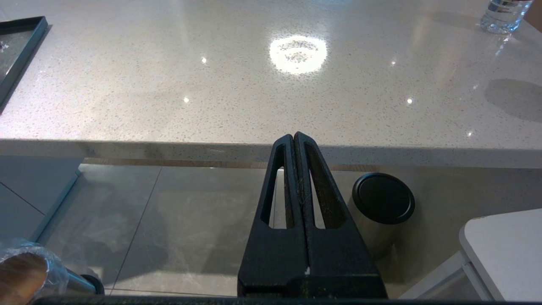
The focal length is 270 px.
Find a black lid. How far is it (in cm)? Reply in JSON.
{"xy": [382, 197], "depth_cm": 90.9}
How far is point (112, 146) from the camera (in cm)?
38.0
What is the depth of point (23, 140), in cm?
38.1
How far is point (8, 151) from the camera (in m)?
0.40
